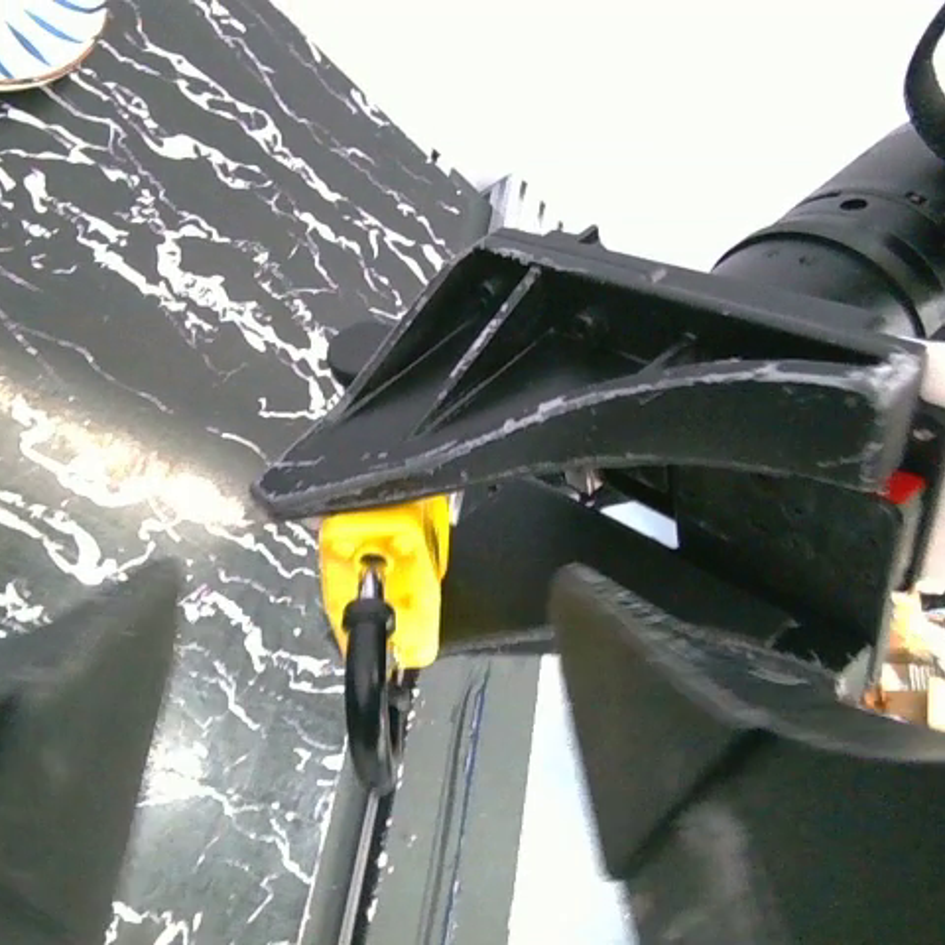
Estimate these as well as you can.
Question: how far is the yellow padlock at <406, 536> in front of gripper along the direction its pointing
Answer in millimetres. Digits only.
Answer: 14

